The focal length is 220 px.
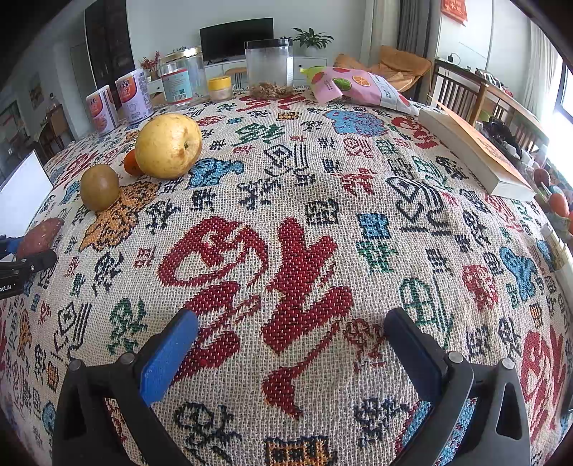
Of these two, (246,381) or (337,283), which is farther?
(337,283)

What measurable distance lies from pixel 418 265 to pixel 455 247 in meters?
0.046

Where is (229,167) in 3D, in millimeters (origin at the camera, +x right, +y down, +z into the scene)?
(-56, -73, 190)

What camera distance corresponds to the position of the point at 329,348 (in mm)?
101

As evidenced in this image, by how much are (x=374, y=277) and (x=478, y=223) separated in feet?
0.420

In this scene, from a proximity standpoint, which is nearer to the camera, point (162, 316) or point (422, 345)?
point (422, 345)

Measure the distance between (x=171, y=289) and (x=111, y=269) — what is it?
0.065 meters

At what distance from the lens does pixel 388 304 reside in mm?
112

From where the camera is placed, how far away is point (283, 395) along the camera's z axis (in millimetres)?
87

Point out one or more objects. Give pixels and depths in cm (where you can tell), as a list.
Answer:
- sweet potato [39, 235]
- book [473, 154]
- round fruit [99, 187]
- pink snack bag [358, 86]: 27.4 cm
- pear [168, 145]: 14.8 cm

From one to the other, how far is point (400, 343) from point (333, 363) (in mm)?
34

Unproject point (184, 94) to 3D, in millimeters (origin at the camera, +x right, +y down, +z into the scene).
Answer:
(-199, -287, 309)

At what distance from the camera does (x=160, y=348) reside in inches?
2.71

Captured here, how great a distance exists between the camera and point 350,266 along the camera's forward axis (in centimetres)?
12.8

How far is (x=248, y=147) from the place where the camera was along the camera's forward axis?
0.208 m

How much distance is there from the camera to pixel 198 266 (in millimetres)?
129

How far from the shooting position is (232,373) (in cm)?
9.3
